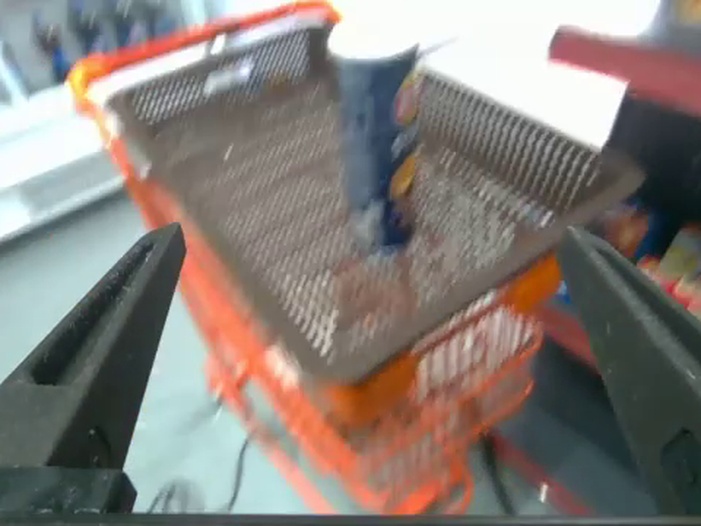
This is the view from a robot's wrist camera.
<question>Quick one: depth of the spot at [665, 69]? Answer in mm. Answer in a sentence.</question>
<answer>From the viewpoint of this photo, the spot at [665, 69] is 507mm away.</answer>
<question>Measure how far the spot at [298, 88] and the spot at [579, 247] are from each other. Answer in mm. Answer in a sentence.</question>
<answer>The estimated distance from the spot at [579, 247] to the spot at [298, 88] is 705mm.</answer>
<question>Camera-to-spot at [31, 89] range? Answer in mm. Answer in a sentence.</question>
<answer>The estimated depth of the spot at [31, 89] from the camera is 1577mm.</answer>
